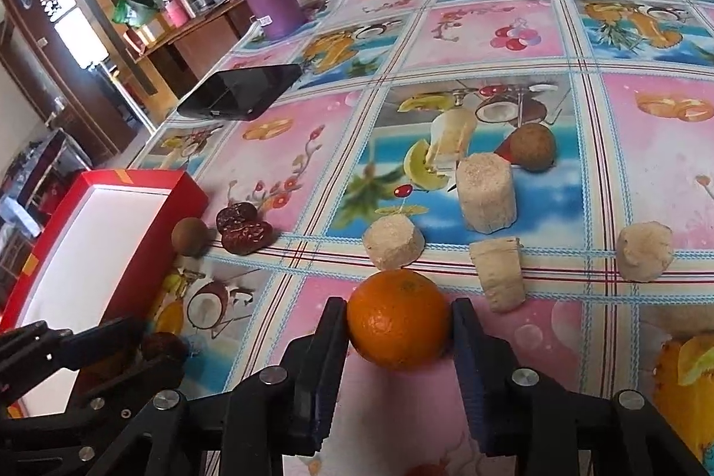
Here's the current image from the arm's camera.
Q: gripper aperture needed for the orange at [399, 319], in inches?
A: 1.3
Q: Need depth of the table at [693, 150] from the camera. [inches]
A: 5.4
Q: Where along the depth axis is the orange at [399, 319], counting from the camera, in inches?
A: 4.1
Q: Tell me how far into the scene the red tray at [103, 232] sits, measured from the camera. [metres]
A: 0.262
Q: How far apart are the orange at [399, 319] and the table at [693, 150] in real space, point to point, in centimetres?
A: 16.7
